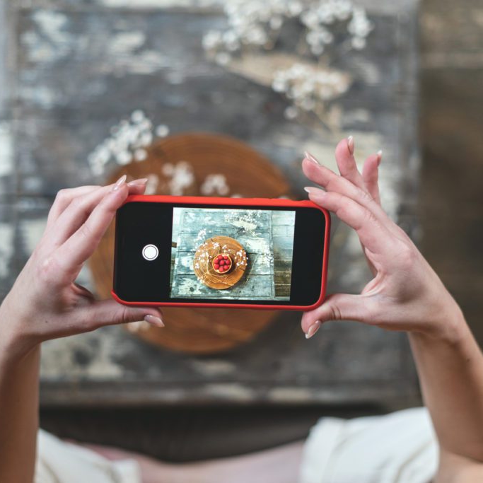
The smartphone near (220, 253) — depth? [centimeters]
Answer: 49.2cm
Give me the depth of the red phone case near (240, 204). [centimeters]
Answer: 48.3cm
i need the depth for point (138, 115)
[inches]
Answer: 32.2in
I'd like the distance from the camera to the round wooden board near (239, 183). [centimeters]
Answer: 79.6cm
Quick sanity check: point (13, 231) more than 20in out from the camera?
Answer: yes
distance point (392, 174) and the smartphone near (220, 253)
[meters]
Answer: 0.402m
